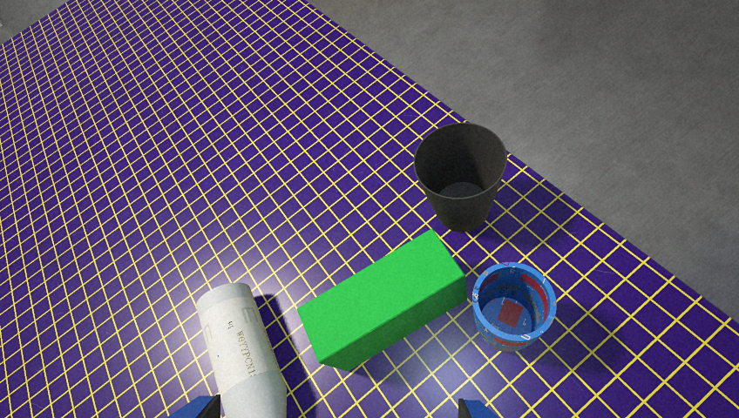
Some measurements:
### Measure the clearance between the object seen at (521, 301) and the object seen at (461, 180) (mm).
49

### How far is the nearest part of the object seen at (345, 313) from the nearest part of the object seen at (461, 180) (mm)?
21

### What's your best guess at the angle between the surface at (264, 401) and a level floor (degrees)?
43

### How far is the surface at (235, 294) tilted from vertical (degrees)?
41

